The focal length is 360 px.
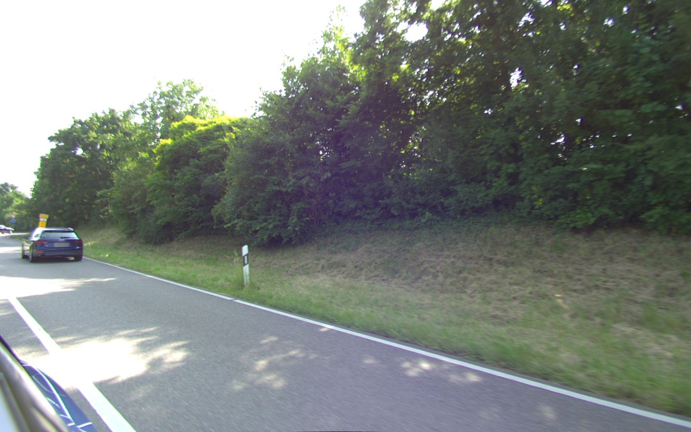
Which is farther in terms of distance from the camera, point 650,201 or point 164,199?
point 164,199

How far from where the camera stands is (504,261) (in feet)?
27.4

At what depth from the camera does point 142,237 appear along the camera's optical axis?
900 inches

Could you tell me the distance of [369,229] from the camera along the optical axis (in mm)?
12629

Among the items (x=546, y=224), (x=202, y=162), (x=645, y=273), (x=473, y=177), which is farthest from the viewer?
(x=202, y=162)

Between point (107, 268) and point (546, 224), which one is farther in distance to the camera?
point (107, 268)

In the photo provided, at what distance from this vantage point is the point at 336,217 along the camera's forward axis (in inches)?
557

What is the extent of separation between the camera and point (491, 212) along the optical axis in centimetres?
993

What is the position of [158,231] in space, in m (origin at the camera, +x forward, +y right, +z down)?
(20.81, -10.50, 0.96)

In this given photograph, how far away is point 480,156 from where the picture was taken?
406 inches

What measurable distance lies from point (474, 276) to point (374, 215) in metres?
5.70

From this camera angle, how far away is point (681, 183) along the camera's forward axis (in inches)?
266

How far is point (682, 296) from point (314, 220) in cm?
1045

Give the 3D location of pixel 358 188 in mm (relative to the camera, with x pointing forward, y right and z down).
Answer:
(14099, 744, -1009)

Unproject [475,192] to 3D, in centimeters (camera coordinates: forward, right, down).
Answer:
(1023, 384, -61)

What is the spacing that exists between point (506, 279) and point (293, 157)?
8.76 m

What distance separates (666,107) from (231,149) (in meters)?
12.6

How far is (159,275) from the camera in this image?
1109 centimetres

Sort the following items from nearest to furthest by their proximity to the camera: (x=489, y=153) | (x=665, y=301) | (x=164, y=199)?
(x=665, y=301) < (x=489, y=153) < (x=164, y=199)

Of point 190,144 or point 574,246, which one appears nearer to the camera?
point 574,246

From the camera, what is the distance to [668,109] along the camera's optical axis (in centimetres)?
691

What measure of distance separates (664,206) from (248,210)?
1268 cm

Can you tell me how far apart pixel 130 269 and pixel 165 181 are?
8.35 metres
